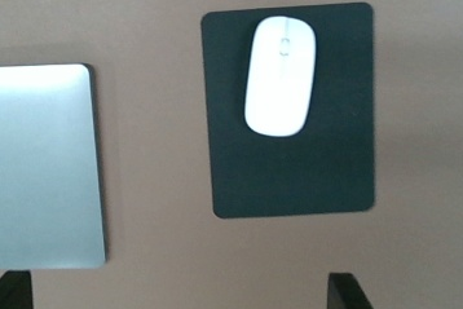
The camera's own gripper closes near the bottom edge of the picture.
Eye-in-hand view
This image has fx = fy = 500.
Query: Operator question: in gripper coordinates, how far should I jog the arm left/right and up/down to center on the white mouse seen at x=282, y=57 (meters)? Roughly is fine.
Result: Right: 0.07 m; up: 0.08 m
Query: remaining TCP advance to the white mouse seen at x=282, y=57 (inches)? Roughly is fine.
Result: 12 in
